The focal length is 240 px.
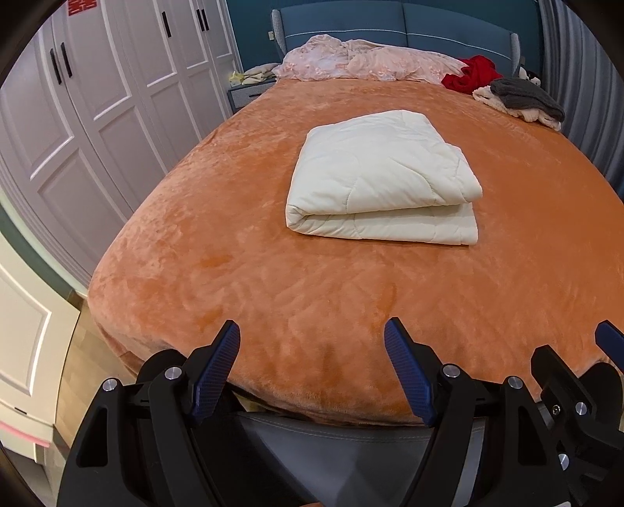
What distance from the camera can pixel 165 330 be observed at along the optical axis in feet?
0.886

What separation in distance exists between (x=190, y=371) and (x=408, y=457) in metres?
0.232

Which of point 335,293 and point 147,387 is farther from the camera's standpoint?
point 335,293

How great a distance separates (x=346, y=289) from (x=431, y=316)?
0.104 meters

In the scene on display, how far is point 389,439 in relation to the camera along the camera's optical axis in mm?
195

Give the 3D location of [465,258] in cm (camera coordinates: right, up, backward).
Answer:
(20.3, 0.6, -27.8)

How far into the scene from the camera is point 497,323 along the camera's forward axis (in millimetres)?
218

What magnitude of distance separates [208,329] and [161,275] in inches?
5.71

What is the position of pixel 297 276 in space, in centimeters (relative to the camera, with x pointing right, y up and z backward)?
(-1.9, -1.6, -29.9)

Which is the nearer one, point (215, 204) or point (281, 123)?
point (215, 204)

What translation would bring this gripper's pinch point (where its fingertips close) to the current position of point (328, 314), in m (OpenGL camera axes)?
(0.017, -0.021, -0.131)

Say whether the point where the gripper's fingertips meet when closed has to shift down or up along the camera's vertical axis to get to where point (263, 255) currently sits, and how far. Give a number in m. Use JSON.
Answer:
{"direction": "up", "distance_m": 0.045}

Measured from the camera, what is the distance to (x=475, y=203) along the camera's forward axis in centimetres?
34.2

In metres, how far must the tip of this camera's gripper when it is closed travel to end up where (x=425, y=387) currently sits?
0.073

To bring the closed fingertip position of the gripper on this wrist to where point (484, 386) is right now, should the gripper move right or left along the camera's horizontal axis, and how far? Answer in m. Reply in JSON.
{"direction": "right", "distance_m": 0.065}

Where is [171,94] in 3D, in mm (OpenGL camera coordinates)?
(-861, 1020, -1017)

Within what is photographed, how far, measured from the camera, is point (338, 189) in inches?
11.10

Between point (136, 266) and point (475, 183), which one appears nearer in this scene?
point (475, 183)

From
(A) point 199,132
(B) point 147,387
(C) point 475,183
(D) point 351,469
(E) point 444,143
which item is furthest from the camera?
(A) point 199,132

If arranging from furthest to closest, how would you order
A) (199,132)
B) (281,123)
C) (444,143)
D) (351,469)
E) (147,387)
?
(199,132), (281,123), (444,143), (351,469), (147,387)

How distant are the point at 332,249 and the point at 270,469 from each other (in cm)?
28.1

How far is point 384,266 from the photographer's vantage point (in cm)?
28.9

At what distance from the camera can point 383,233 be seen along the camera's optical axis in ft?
0.991

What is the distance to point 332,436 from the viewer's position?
0.211 m

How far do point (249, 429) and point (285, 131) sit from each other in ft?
2.218

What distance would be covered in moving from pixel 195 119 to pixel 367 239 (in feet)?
5.278

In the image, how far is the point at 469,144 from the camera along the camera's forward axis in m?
0.486
